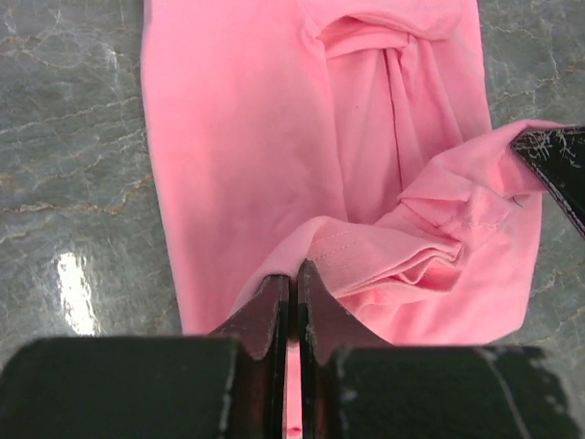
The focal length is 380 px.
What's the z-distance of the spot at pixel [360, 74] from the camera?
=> 0.24 m
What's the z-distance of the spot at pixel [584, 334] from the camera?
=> 0.31 m
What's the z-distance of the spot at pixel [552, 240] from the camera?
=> 0.30 m
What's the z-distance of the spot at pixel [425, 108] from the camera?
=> 0.25 m
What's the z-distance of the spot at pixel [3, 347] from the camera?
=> 0.18 m
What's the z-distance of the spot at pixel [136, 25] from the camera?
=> 0.21 m
